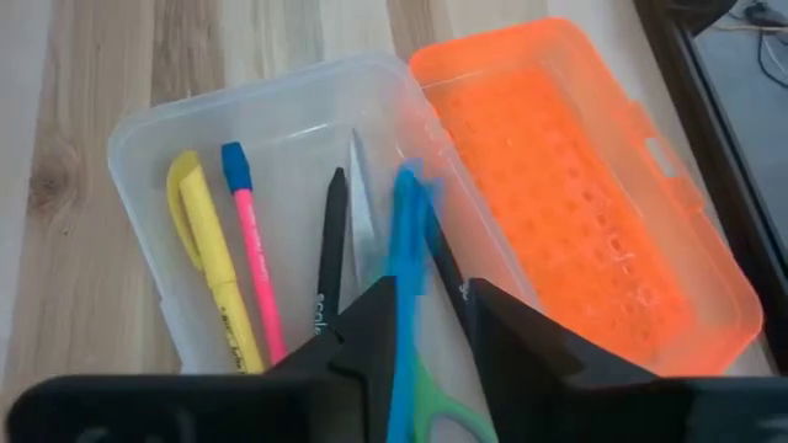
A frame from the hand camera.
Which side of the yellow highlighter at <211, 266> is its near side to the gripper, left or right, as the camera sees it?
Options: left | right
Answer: right
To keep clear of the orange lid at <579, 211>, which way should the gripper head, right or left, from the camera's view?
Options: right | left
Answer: left
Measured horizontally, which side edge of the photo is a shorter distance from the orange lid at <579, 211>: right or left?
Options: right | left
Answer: right
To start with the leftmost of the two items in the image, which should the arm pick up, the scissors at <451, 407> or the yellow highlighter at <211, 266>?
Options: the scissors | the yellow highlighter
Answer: the yellow highlighter
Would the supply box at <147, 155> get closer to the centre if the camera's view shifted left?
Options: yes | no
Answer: yes
